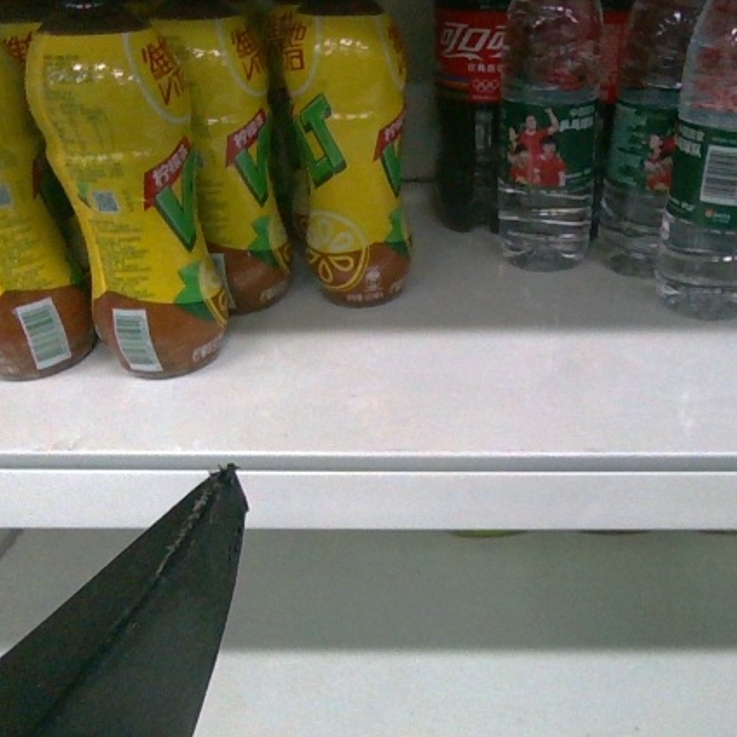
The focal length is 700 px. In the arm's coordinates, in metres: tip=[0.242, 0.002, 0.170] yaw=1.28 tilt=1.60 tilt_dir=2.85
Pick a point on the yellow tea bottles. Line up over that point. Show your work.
Yellow tea bottles: at (136, 153)
Where the gripper would land: below the image
Error right in the image: about -0.153 m
Error up in the image: about 0.234 m
Image right, in the arm's axes = (cos(yaw), sin(yaw)) = (cos(1.28), sin(1.28)) = (0.287, 0.958)
Image up, in the arm's axes = (-sin(yaw), cos(yaw)) = (-0.958, 0.287)
Move = error right * image right + error up * image up = -0.153 * (0.287, 0.958) + 0.234 * (-0.958, 0.287) = (-0.268, -0.079) m
Goal = tip + move = (0.242, 0.002) + (-0.268, -0.079) = (-0.026, -0.077) m
Length of the move = sqrt((-0.268)^2 + (-0.079)^2) = 0.279 m
Lined up to begin with (within 0.02 m)? 0.279 >= 0.02, so no
